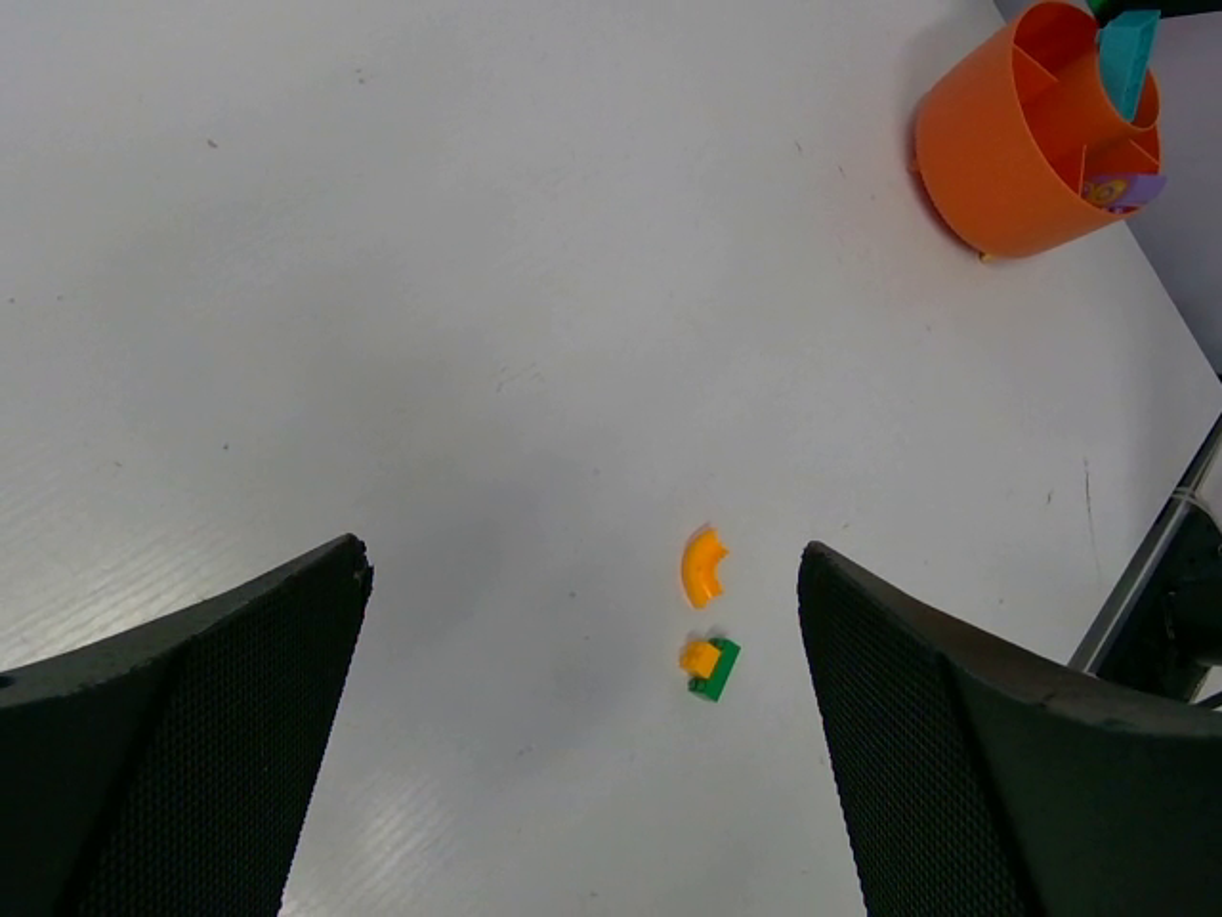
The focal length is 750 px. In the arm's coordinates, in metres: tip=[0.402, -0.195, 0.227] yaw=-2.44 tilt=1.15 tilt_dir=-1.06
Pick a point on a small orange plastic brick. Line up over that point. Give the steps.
Small orange plastic brick: pixel (707, 553)
Going straight down, the gripper lands at: (408, 597)
Gap right in the image ≈ 0.155 m
Gap up in the image ≈ 0.029 m
Image right, in the arm's axes = (cos(yaw), sin(yaw)) = (cos(-2.44), sin(-2.44)) = (-0.764, -0.645)
Image up, in the arm's axes = (-sin(yaw), cos(yaw)) = (0.645, -0.764)
Move = gap right × image right + gap up × image up = 0.155 × (-0.764, -0.645) + 0.029 × (0.645, -0.764) = (-0.100, -0.122) m
Target = tip + move = (0.402, -0.195) + (-0.100, -0.122) = (0.302, -0.317) m
Distance to move = √((-0.100)² + (-0.122)²) = 0.158 m
Lined up to begin with (within 0.02 m)? 0.158 ≥ 0.02, so no
